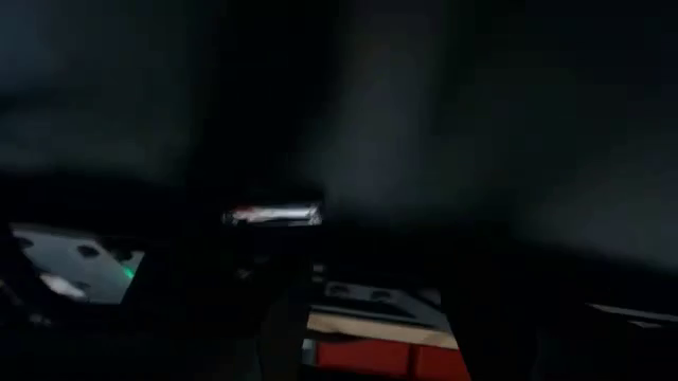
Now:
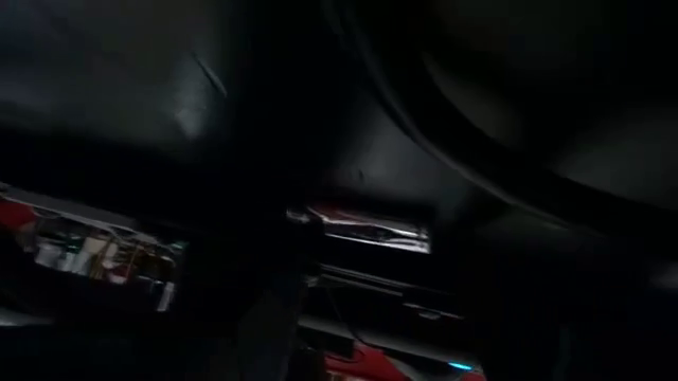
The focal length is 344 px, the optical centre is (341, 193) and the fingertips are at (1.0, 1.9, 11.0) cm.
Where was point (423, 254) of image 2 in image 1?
[315, 227]
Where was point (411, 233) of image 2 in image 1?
[305, 214]
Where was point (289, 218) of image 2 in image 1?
[223, 223]
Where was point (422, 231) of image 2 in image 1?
[311, 209]
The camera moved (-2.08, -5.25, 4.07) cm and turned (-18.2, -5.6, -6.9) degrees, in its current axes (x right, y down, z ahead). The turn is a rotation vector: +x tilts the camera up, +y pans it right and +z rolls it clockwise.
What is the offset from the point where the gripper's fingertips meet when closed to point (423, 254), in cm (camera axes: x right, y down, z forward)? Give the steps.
In image 1: (315, 227)
Lens distortion: small
Corrected for the turn = (315, 227) rotated by (18.2, 5.6, 6.9) degrees = (351, 115)
Disparity in y = 115 - 254 = -139 px
Pixels from centre = 115 - 193 = -78 px
Depth = (focal length × move down - pixels from centre × move ahead) / disparity = (344 × (-5.25) - (-78) × 4.07) / (-139) = (-1806 - (-317.46)) / (-139) = -1488.54 / (-139) = 10.7 cm
Right of the camera = (x - centre x) × depth / focal length = (423 - 341) × 10.7 / 344 = 2.6 cm
Down from the camera = (y - centre y) × depth / focal length = (254 - 193) × 10.7 / 344 = 1.9 cm
Offset = (right, down, depth) - fingertips = (2.6, 1.9, 10.7) - (1.0, 1.9, 11.0) = (1.6, 0.0, -0.3) cm
Between the fingers? yes
